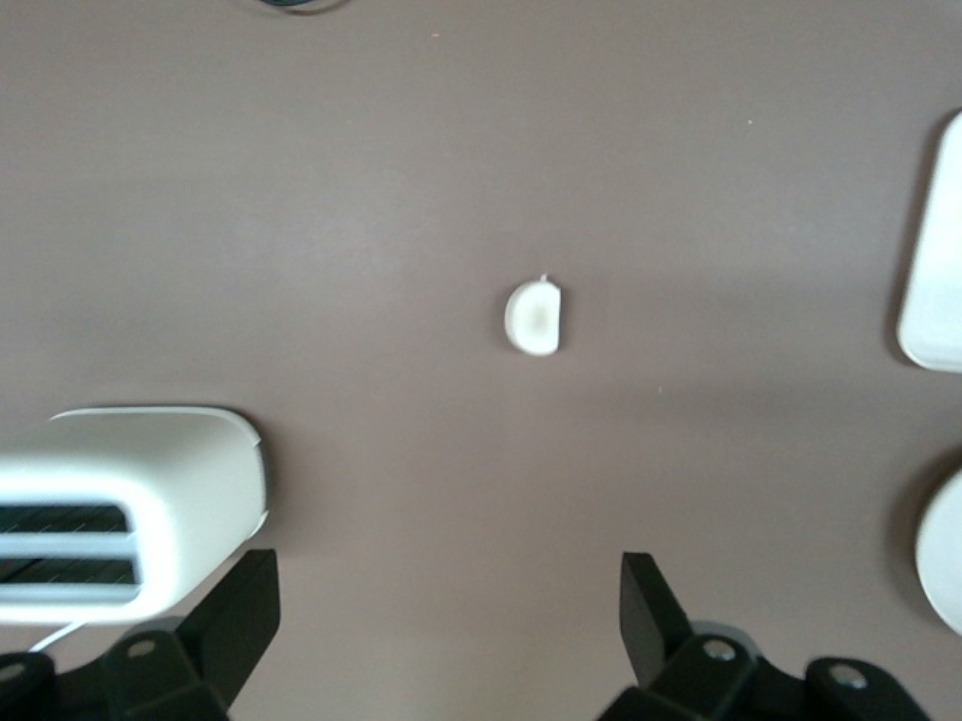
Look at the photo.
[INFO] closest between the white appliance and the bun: the white appliance
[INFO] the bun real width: 4.9 centimetres
